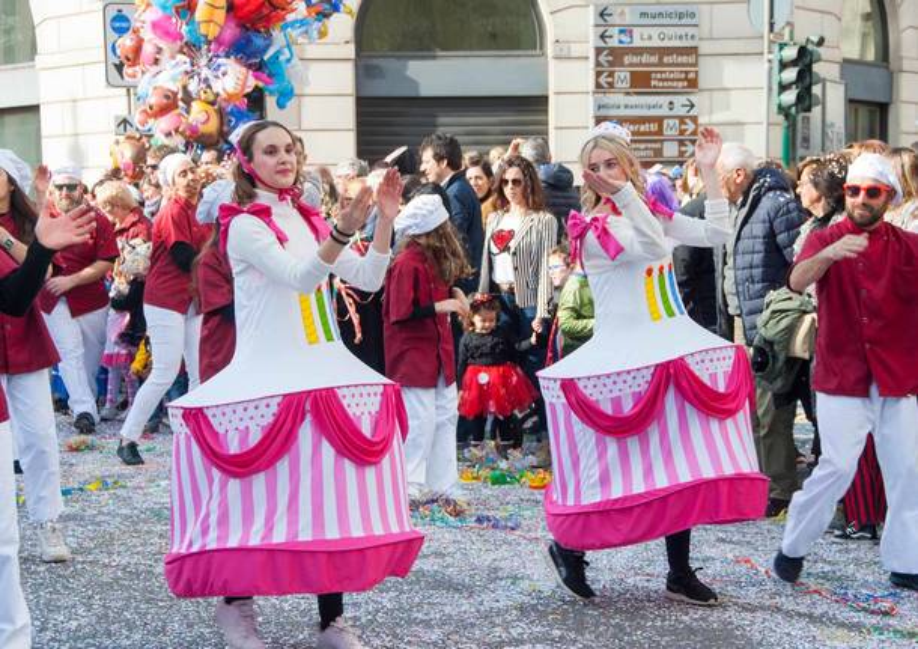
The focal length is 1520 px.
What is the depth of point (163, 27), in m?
11.086
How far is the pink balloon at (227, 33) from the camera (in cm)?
1091.4
